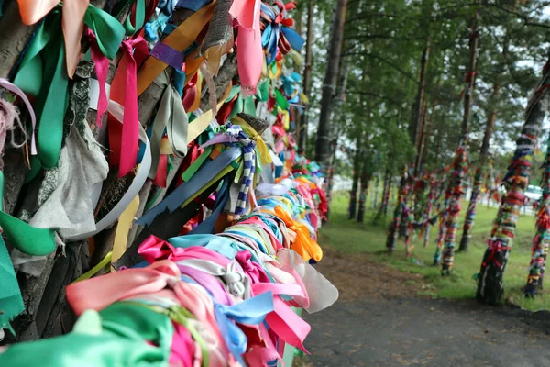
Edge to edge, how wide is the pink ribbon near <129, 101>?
0.037 metres
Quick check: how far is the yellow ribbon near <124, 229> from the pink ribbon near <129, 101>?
0.226 metres
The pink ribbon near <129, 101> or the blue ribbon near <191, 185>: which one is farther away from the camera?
the blue ribbon
